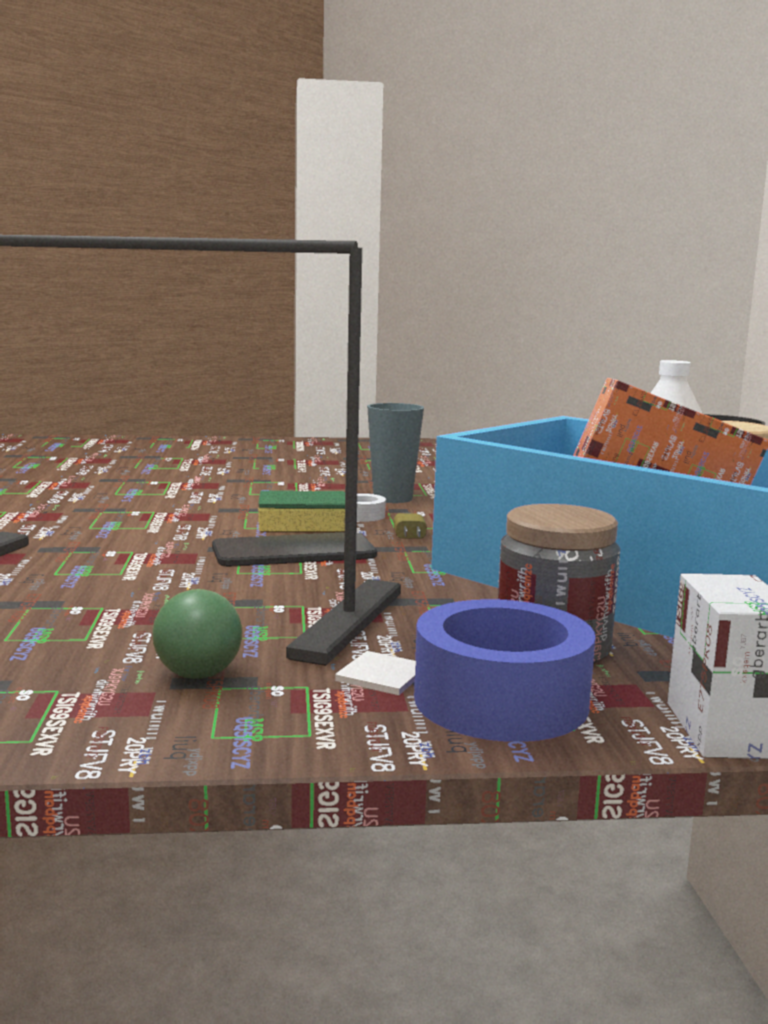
Along the camera's viewing axis, pixel <286, 531> is nine hundred eighty-two millimetres out.
Between the ball at <197, 634> and pixel <673, 488>, the more distant from the lens is pixel <673, 488>.
The camera sees the tile at <379, 673> at a depth of six hundred thirty-two millimetres.
The segment joining the phone at <287, 549> and pixel <673, 488> has a length of three hundred fifty-six millimetres.
For pixel <392, 442> versus the phone at <287, 549>, closer to the camera is the phone at <287, 549>.
From where the picture was taken, pixel <609, 469> is about seven hundred thirty-six millimetres away.
The actual distance between the tile at <379, 673> and the ball at <197, 634> is close to one hundred twenty millimetres.
Measured from the camera, pixel <216, 610> is six hundred nine millimetres away.
